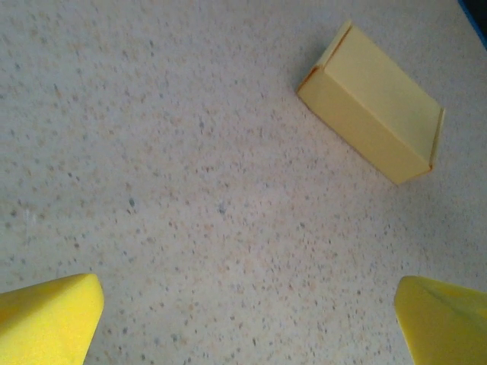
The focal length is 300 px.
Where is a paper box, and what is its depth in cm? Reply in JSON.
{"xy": [355, 87], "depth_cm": 27.9}
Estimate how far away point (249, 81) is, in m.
0.283
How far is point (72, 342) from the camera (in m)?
0.080
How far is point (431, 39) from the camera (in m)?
0.494
